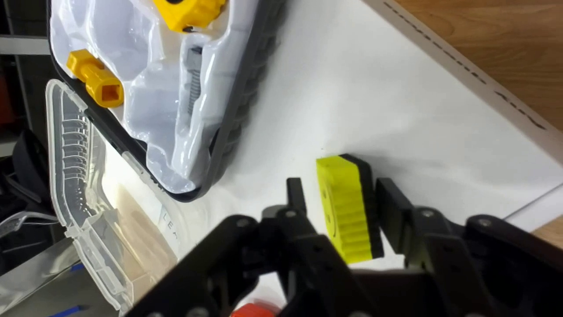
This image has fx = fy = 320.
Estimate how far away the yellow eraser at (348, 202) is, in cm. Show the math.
Physical size ≈ 6.0 cm
Endpoints: (340, 155), (359, 262)
Size in pixels = √((359 - 340)² + (262 - 155)²) = 109 px
Distance = focal length × physical size / size in pixels = 320 × 6.0 / 109 = 17.6 cm
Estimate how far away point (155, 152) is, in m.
0.267
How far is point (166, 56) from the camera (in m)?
0.247
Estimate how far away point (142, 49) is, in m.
0.291
